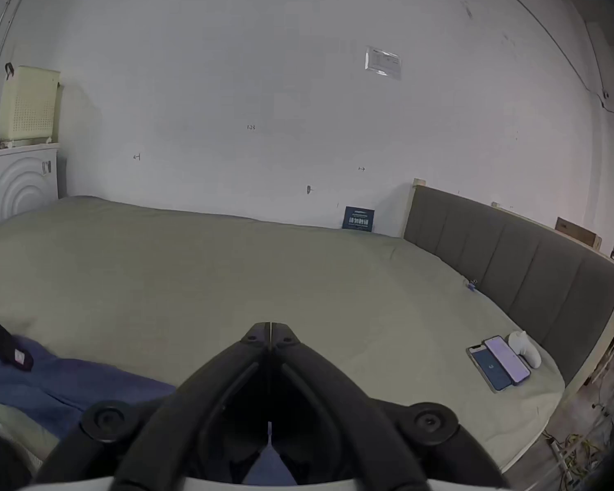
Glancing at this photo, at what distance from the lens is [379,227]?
1.321 meters

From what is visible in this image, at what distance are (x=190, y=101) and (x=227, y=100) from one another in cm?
20.1

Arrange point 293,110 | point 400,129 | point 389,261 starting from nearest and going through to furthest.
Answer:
point 389,261
point 293,110
point 400,129

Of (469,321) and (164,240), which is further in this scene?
(164,240)

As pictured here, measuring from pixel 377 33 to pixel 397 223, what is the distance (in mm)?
1127

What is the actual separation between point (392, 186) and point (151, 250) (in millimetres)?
1210

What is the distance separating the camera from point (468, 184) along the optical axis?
51.71 inches

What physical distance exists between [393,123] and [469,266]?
836 mm

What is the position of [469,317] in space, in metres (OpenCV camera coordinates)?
(0.469, 0.213, 0.555)

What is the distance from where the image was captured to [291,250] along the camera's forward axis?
844mm

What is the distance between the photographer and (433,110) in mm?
1114

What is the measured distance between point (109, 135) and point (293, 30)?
1206 millimetres

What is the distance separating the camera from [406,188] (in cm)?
126.1

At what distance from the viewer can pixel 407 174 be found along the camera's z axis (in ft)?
4.045

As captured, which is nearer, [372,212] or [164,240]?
[164,240]

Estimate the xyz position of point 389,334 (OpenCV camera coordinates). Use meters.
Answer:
(0.190, 0.201, 0.488)

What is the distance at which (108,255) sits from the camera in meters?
0.515

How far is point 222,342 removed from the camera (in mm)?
383

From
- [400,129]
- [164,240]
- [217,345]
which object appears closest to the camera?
[217,345]

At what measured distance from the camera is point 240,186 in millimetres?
1133

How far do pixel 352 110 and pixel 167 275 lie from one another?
112.6 cm

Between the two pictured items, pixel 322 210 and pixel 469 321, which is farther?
pixel 322 210

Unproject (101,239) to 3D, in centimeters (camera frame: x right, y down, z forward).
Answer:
(-69.3, -0.4, 58.3)
